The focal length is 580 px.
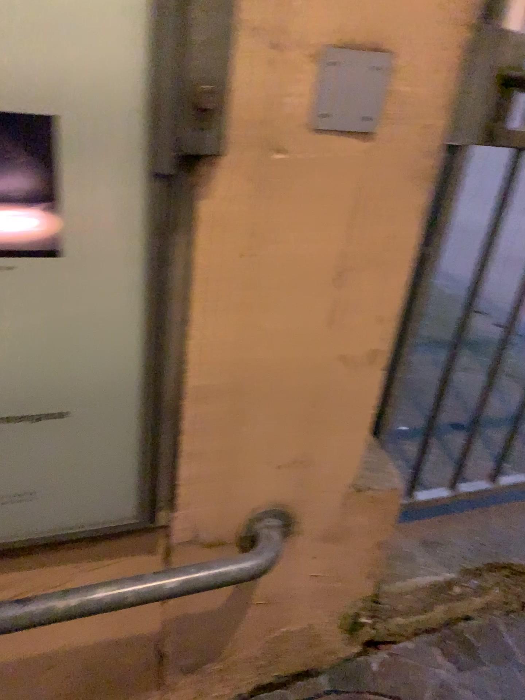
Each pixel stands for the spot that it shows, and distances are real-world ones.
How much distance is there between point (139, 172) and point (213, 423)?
0.39m

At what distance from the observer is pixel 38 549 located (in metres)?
0.88

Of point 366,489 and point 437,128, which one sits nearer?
point 437,128

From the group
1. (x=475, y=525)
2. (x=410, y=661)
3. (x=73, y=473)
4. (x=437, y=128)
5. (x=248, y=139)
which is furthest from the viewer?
(x=475, y=525)

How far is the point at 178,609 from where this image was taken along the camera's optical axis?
105cm

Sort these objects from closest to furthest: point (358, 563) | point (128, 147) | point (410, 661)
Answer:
1. point (128, 147)
2. point (358, 563)
3. point (410, 661)

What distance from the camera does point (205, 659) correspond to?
1.14m

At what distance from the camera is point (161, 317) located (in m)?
0.76

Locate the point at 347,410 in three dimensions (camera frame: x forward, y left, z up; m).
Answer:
(0.94, -0.14, -0.11)

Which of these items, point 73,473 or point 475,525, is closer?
point 73,473

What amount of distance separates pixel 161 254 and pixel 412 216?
346 mm

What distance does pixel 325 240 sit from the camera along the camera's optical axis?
2.55 ft

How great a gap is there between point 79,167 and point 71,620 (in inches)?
29.3

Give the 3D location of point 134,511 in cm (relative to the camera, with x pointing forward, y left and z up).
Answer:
(89, 19, -26)

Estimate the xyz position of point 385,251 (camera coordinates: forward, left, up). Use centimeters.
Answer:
(81, -17, 13)

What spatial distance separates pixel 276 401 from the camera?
2.90 ft

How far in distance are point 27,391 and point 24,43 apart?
1.30 ft

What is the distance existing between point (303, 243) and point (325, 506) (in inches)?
20.0

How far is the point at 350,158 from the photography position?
0.73 metres

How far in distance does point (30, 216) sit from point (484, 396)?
66.7 inches

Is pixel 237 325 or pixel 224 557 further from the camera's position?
pixel 224 557

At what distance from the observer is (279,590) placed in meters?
1.12

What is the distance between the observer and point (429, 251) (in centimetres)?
114
